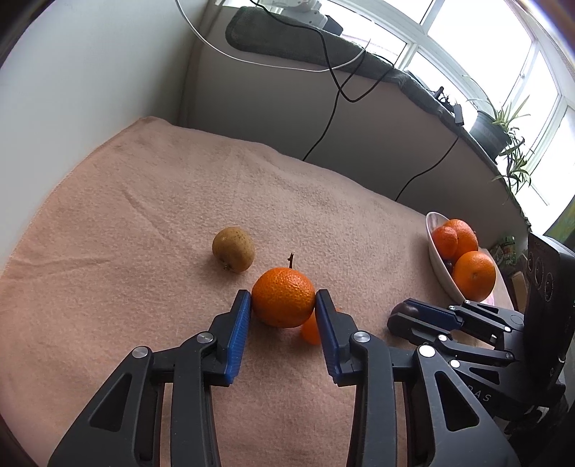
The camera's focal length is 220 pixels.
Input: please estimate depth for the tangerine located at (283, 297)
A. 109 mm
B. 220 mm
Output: A
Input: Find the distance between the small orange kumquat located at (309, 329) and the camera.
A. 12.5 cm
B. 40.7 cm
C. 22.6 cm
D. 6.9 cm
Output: A
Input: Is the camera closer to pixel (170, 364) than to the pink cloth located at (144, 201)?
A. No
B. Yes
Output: B
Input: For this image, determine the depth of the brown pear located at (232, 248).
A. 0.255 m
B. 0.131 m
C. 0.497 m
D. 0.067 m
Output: B
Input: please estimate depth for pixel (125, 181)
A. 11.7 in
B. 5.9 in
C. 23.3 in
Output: B
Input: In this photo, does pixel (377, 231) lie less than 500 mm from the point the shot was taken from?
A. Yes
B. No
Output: A
